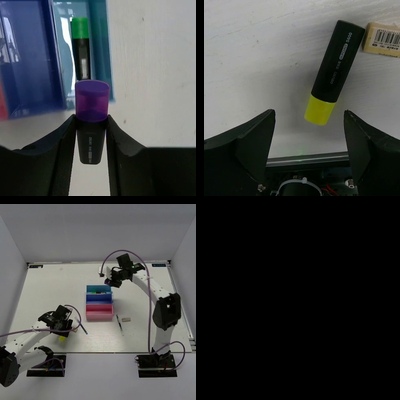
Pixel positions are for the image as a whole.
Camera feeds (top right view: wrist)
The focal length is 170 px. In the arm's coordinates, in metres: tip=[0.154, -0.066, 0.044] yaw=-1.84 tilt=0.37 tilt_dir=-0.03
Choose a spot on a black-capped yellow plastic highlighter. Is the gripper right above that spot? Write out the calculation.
Black-capped yellow plastic highlighter: pixel (332, 72)
Spot straight below the gripper: (311, 100)
Gap right in the image: about 0.021 m
Gap up in the image: about 0.031 m
Image right, in the arm's axes = (cos(yaw), sin(yaw)) = (cos(-1.84), sin(-1.84)) = (-0.266, -0.964)
Image up, in the arm's axes = (-sin(yaw), cos(yaw)) = (0.964, -0.266)
Move = gap right * image right + gap up * image up = 0.021 * (-0.266, -0.964) + 0.031 * (0.964, -0.266) = (0.024, -0.028) m
Goal = tip + move = (0.154, -0.066) + (0.024, -0.028) = (0.178, -0.094) m
Length of the move = sqrt(0.024^2 + (-0.028)^2) = 0.037 m
Lined up (within 0.02 m)? 0.037 >= 0.02, so no
